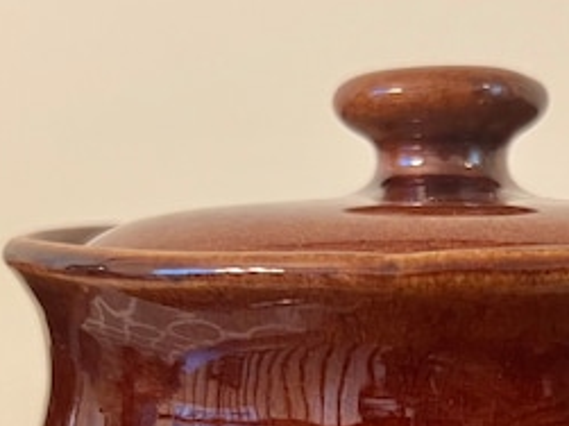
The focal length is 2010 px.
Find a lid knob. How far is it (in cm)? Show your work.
Position in the image: (440, 130)
Opposite edges: (350, 128), (538, 116)
Size in the image = √((538 − 350)² + (128 − 116)²) = 188 px
Real size ≈ 2.8 cm
Distance from the camera = focal length × real size ÷ size in the image = 2010 × 2.8 ÷ 188 = 29.9 cm
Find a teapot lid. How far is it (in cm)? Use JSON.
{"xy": [427, 189], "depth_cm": 29.4}
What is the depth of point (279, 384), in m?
0.255
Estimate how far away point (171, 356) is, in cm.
26.0
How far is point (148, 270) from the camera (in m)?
0.251
